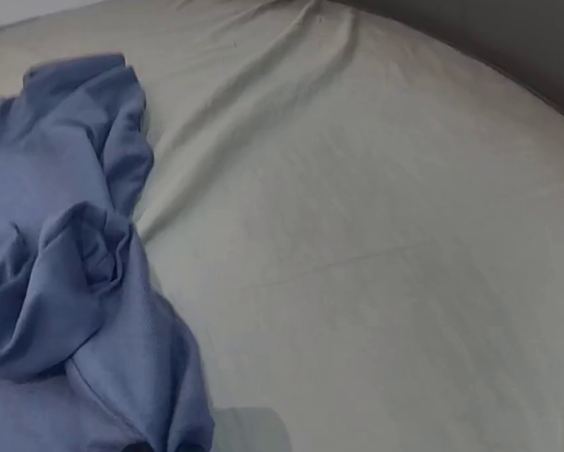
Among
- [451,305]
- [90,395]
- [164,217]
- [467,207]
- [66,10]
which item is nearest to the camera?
[90,395]

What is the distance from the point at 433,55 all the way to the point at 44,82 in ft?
1.920

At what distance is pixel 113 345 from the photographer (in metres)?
0.142

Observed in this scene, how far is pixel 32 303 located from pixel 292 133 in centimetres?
25.0

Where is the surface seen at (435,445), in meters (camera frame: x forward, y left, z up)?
(0.147, -0.076, -0.093)

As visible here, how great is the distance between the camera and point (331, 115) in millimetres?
359

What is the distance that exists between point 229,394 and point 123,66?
14.17 inches

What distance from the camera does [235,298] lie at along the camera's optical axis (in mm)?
193

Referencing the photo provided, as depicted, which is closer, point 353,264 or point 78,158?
point 353,264

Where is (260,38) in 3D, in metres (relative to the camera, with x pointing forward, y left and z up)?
(0.541, 0.018, 0.285)

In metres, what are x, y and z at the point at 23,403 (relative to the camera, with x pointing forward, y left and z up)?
(0.128, 0.113, -0.079)

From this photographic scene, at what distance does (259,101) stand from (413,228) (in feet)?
0.641

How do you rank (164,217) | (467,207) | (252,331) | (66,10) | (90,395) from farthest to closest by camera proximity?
(66,10), (467,207), (164,217), (252,331), (90,395)

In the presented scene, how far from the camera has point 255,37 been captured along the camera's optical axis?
0.547 m

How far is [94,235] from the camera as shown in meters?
0.176

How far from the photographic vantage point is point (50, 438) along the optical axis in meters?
0.119

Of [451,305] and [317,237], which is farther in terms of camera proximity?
[317,237]

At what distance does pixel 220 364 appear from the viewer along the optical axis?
0.164m

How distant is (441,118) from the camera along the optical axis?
390mm

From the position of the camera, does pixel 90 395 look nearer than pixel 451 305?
Yes

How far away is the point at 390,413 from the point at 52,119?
33.2cm

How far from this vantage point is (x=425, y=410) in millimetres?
159

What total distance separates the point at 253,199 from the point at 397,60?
1.340 ft
